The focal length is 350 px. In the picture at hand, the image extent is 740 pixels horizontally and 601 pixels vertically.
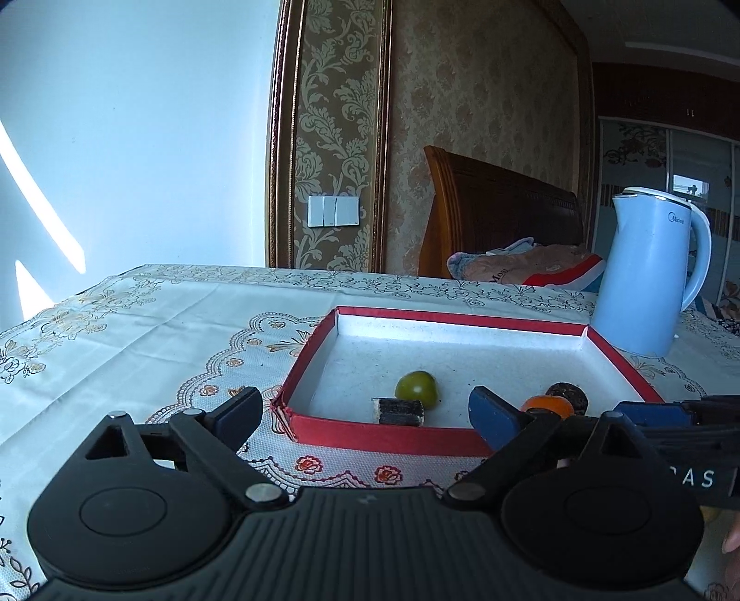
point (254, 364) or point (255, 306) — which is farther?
point (255, 306)

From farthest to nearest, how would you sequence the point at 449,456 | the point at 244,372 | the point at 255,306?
the point at 255,306, the point at 244,372, the point at 449,456

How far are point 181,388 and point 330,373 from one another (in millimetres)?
141

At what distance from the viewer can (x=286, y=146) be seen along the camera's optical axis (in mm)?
835

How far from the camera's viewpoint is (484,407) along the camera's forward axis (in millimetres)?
124

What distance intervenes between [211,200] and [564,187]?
244.6 centimetres

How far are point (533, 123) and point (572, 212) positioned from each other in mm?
834

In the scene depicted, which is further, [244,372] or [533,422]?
[244,372]

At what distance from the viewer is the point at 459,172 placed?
1263 mm

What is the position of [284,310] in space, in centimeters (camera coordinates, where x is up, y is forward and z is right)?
(-0.4, 46.6, -11.3)

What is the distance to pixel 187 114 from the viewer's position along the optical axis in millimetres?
699

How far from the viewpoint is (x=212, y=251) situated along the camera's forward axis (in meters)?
0.86

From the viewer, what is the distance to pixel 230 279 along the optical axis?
0.60 meters

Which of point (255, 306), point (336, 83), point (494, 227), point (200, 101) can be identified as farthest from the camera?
point (494, 227)

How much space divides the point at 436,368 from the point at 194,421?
274mm

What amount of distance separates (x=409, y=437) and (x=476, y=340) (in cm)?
20.2

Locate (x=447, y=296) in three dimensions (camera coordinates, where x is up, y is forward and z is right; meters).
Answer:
(0.020, 0.575, 0.136)

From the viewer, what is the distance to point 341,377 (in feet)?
1.03

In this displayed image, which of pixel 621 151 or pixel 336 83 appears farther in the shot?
pixel 621 151

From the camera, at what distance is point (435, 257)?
127.9 centimetres

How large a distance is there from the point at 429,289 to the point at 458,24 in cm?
139.3

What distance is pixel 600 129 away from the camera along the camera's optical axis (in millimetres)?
2657

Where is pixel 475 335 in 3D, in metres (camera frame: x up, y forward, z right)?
(-0.032, 0.382, 0.123)
